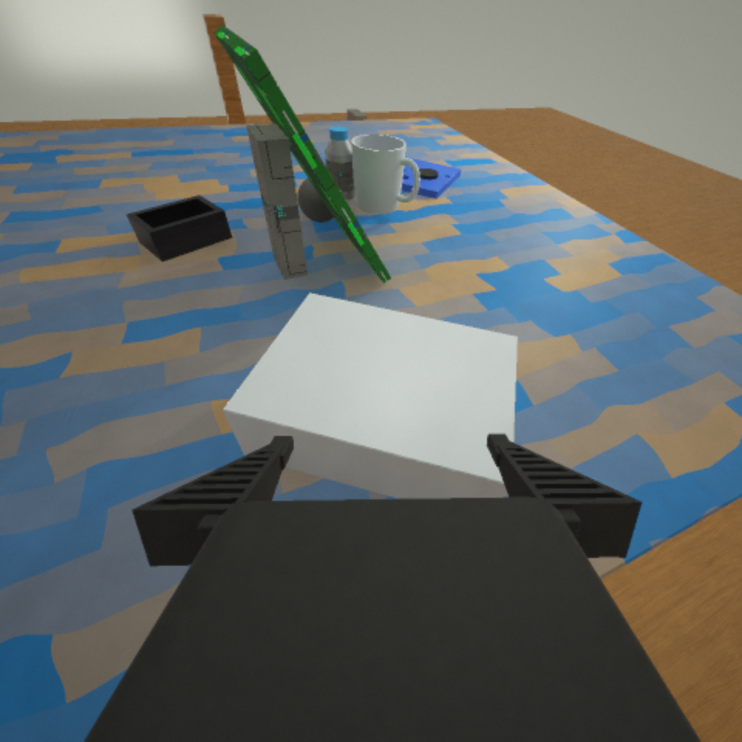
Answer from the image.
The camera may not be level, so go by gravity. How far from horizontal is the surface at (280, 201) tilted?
90 deg
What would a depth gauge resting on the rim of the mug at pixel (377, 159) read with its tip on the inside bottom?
97 mm
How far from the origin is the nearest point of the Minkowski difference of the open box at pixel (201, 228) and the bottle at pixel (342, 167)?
206 mm
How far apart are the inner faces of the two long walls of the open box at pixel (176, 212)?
52 mm
